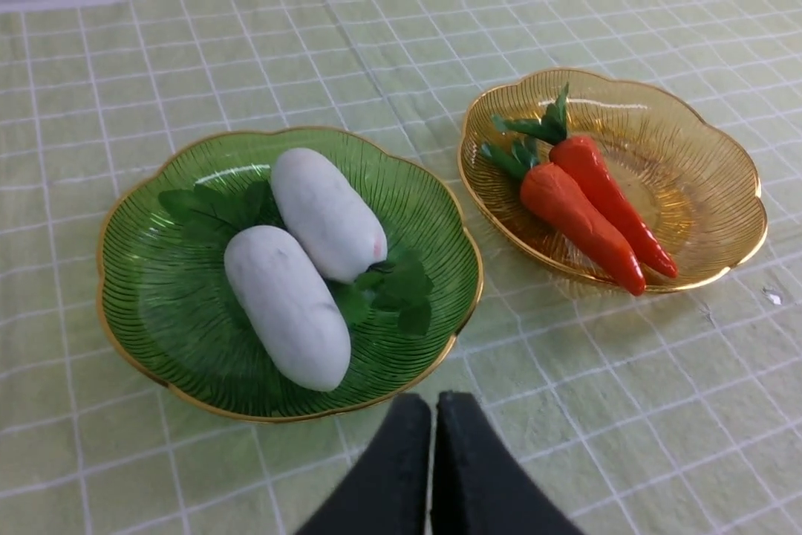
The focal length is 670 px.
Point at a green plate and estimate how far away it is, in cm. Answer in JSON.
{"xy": [181, 335], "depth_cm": 43.8}
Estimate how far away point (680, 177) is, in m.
0.592
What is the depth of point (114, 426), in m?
0.397
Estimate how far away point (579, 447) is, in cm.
42.6
